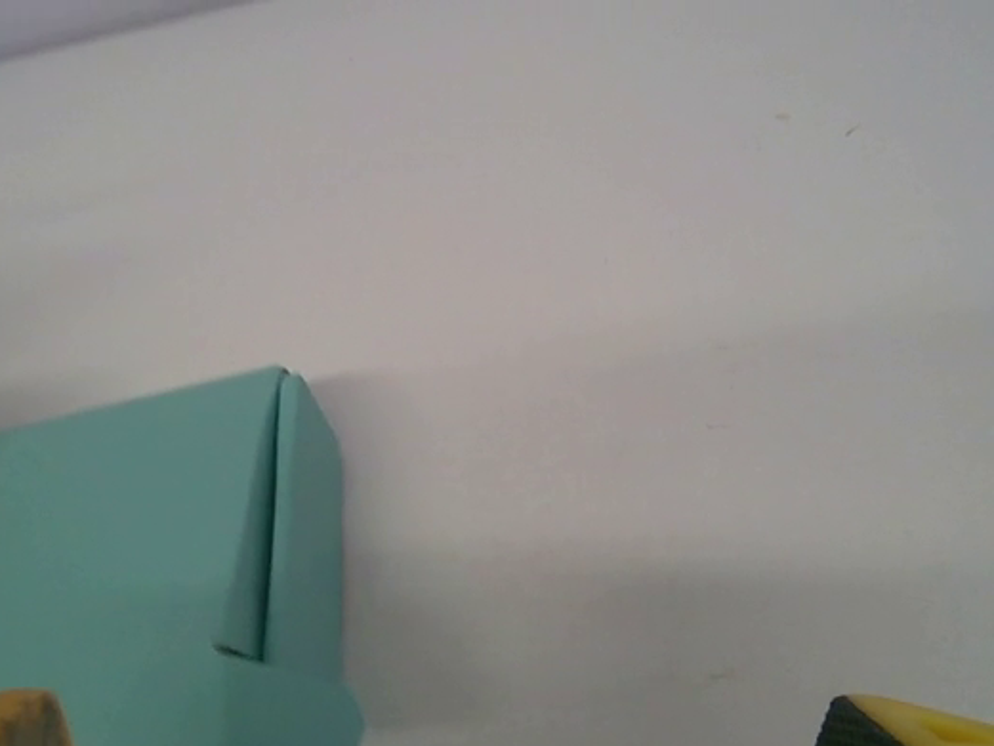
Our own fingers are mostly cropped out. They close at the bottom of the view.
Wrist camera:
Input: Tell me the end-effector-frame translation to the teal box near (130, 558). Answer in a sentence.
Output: It's 0.084 m left, 0.039 m down and 0.099 m forward in the gripper's frame.
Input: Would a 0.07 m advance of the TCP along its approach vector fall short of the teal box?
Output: yes
